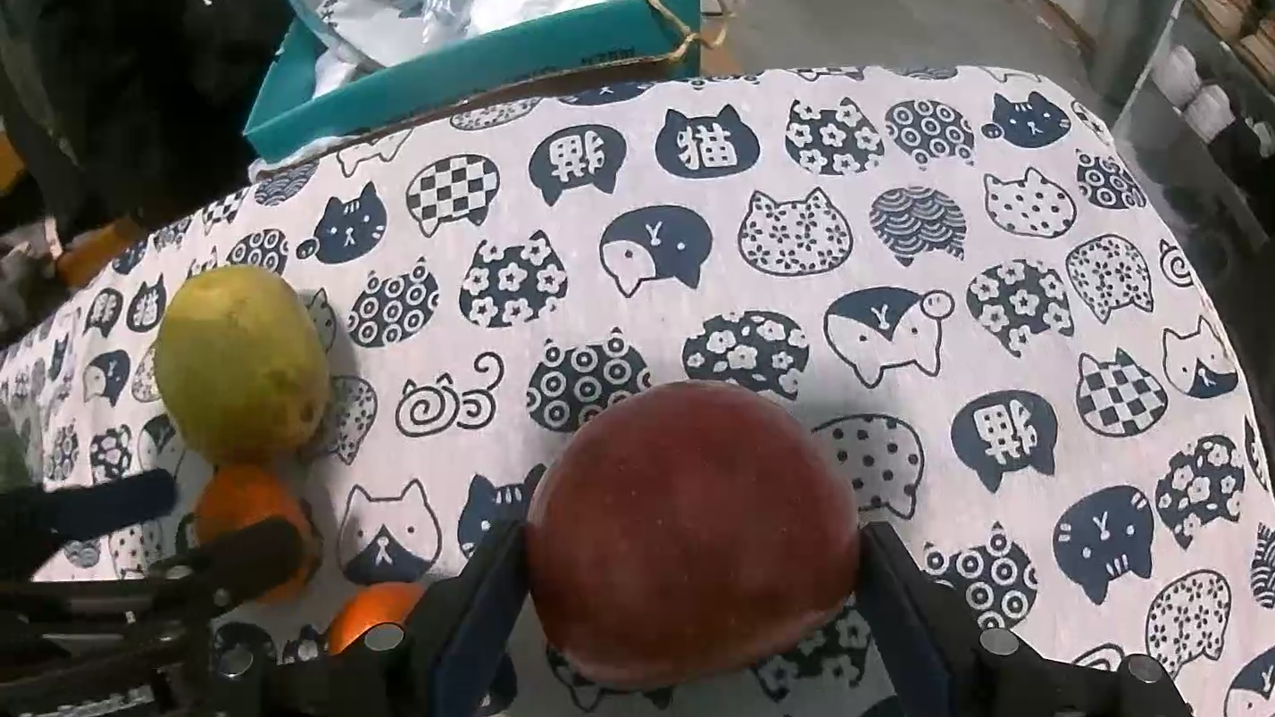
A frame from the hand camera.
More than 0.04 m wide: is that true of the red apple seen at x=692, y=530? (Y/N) Y
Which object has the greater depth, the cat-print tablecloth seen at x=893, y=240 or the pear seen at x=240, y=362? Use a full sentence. Depth comparison of the cat-print tablecloth seen at x=893, y=240 and the pear seen at x=240, y=362: the farther is the cat-print tablecloth.
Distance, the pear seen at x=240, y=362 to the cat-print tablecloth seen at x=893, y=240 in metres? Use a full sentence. The segment joining the pear seen at x=240, y=362 and the cat-print tablecloth seen at x=893, y=240 has a length of 0.229 m.
